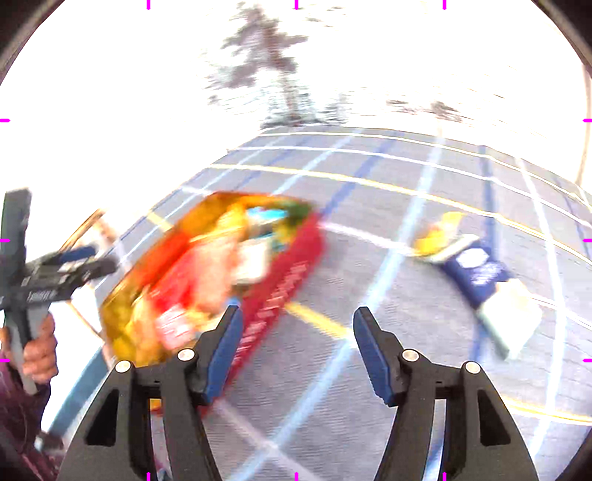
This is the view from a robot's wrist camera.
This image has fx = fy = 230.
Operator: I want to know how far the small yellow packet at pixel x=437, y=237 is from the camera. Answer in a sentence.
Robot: In this image, the depth of the small yellow packet at pixel x=437, y=237 is roughly 17.8cm.
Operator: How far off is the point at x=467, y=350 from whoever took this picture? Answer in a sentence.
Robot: As far as I can tell, the point at x=467, y=350 is 12.6cm from the camera.
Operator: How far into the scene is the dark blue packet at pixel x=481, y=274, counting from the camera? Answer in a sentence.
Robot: The image puts the dark blue packet at pixel x=481, y=274 at a depth of 15.0cm.
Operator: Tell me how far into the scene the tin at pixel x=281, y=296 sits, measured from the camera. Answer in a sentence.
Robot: The tin at pixel x=281, y=296 lies at roughly 18.6cm from the camera.
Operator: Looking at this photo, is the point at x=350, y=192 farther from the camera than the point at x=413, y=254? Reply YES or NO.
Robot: YES
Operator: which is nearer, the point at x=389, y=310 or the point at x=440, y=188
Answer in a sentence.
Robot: Between the point at x=389, y=310 and the point at x=440, y=188, the one closer to the camera is the point at x=389, y=310.
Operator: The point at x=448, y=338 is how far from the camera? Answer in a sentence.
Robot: The distance from the camera to the point at x=448, y=338 is 13.9cm.
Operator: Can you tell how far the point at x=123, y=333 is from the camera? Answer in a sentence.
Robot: The point at x=123, y=333 appears at a camera distance of 20.9cm.
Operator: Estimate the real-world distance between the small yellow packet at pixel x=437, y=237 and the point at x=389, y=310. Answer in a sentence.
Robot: From the small yellow packet at pixel x=437, y=237 to the point at x=389, y=310 it is 7.9cm.
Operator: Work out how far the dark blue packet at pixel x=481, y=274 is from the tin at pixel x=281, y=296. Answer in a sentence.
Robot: In the real scene, the dark blue packet at pixel x=481, y=274 and the tin at pixel x=281, y=296 are separated by 17.8cm, point to point.
